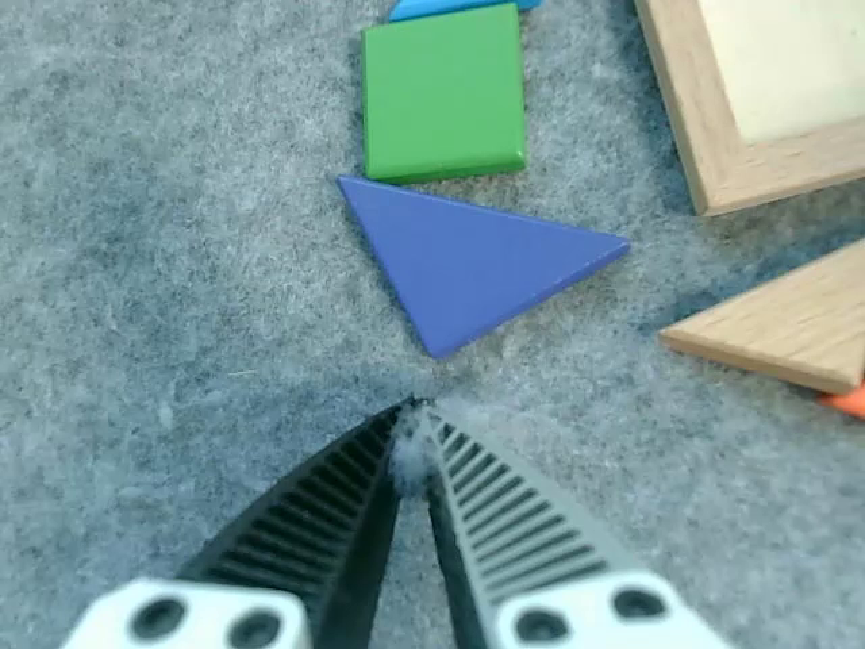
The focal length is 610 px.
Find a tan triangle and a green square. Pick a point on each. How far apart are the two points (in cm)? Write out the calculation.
Tan triangle: at (798, 326), depth ≈ 11.1 cm
Green square: at (445, 92), depth ≈ 13.0 cm
Offset in the image plane ≈ 8.1 cm
Depth offset = 13.0 - 11.1 = 1.9 cm
Distance = √(offset in the image plane² + depth offset²) = √(8.1² + 1.9²) = 8.3 cm
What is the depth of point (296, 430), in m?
0.140
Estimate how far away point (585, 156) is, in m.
0.132
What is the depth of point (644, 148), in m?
0.130
